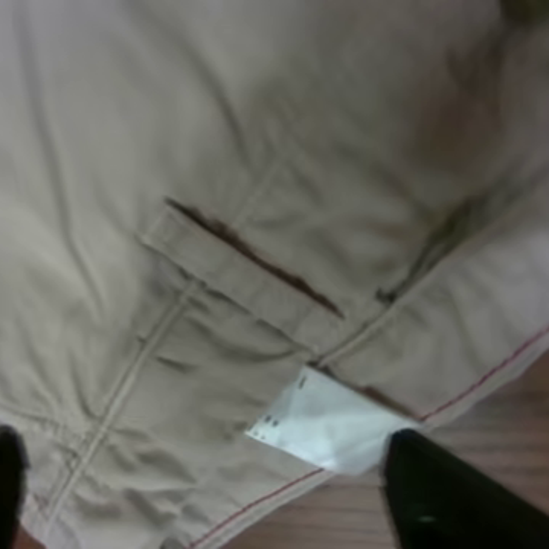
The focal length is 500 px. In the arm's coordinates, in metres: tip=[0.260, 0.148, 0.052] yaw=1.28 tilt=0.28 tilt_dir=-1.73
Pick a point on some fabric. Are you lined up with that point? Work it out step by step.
Fabric: at (90, 208)
Where the gripper would land: (260, 302)
Gap right in the image ≈ -0.054 m
Gap up in the image ≈ 0.024 m
Image right, in the arm's axes = (cos(yaw), sin(yaw)) = (cos(1.28), sin(1.28)) = (0.287, 0.958)
Image up, in the arm's axes = (-sin(yaw), cos(yaw)) = (-0.958, 0.287)
Move = gap right × image right + gap up × image up = -0.054 × (0.287, 0.958) + 0.024 × (-0.958, 0.287) = (-0.038, -0.045) m
Target = tip + move = (0.260, 0.148) + (-0.038, -0.045) = (0.222, 0.103) m
Length of the move = √((-0.038)² + (-0.045)²) = 0.059 m
Lined up (within 0.02 m)? 0.059 ≥ 0.02, so no
